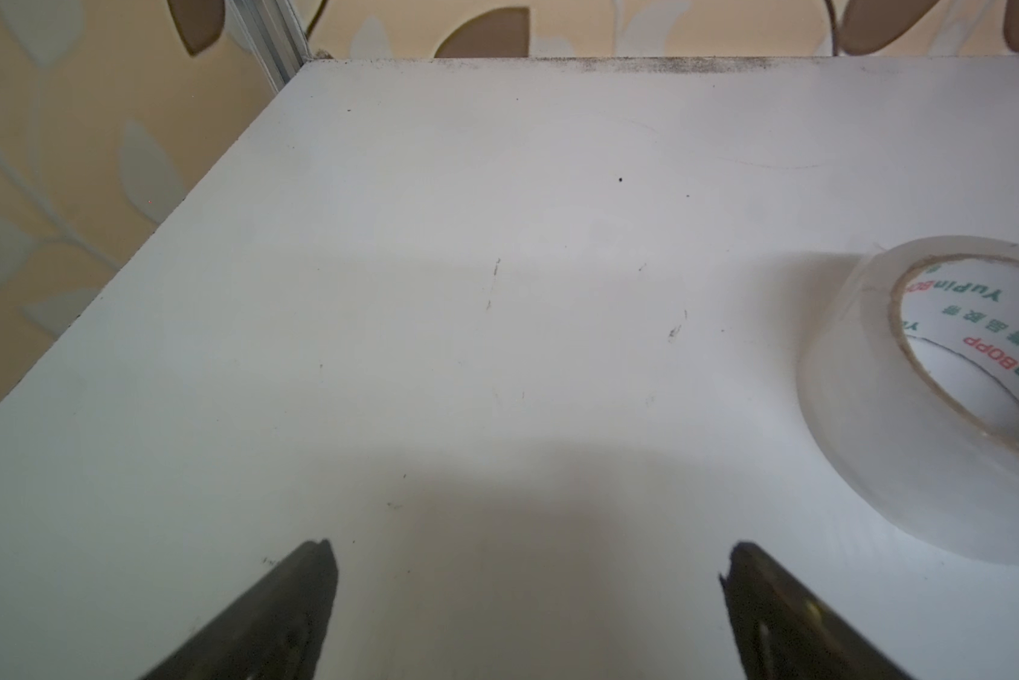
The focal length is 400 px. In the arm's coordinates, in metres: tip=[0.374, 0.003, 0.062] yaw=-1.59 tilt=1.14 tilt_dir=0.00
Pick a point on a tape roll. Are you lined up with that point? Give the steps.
Tape roll: pixel (955, 369)
Going straight down, the gripper lands at: (534, 596)
Error right in the image ≈ 0.180 m
Error up in the image ≈ 0.076 m
Image right, in the arm's axes = (cos(yaw), sin(yaw)) = (cos(-1.59), sin(-1.59)) = (-0.019, -1.000)
Image up, in the arm's axes = (-sin(yaw), cos(yaw)) = (1.000, -0.019)
Move = error right × image right + error up × image up = 0.180 × (-0.019, -1.000) + 0.076 × (1.000, -0.019) = (0.073, -0.181) m
Goal = tip + move = (0.374, 0.003) + (0.073, -0.181) = (0.447, -0.178) m
Length of the move = √(0.073² + (-0.181)²) = 0.195 m
Lined up (within 0.02 m)? 0.195 ≥ 0.02, so no
